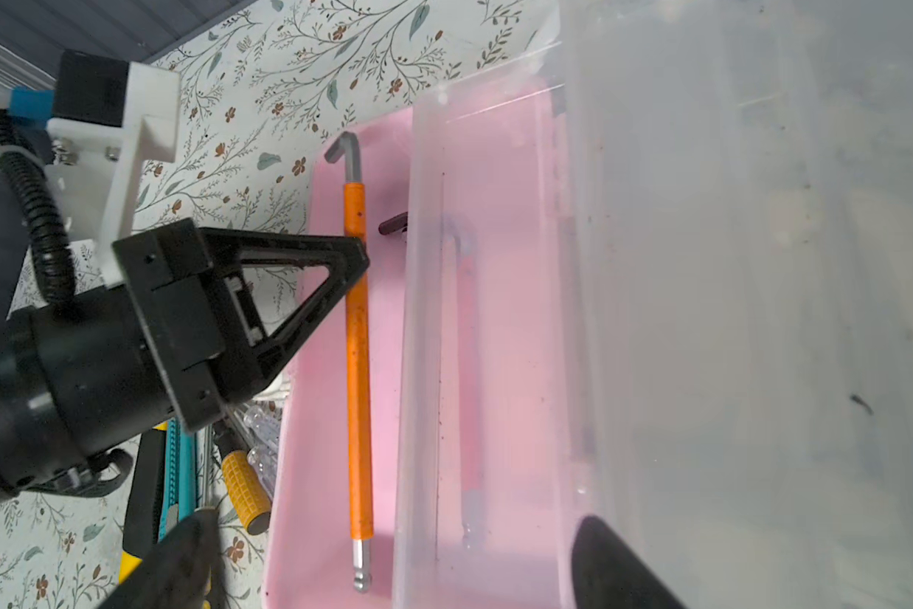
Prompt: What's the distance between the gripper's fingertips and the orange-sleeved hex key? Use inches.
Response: 7.1 in away.

